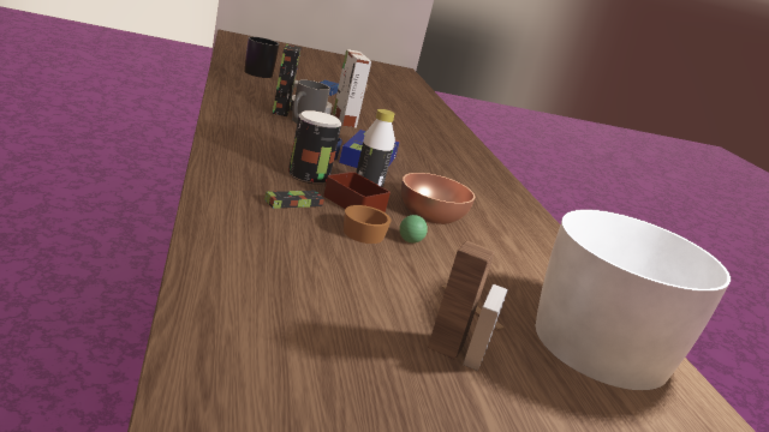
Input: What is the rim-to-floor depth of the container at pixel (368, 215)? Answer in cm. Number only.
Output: 2.8
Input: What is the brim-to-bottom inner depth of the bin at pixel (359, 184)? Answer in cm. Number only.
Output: 3.3
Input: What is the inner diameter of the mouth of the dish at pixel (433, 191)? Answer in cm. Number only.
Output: 12.1
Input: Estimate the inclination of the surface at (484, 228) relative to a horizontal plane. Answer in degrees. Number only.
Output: 0
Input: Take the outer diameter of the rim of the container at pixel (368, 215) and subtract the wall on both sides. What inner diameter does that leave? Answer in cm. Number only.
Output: 6.1
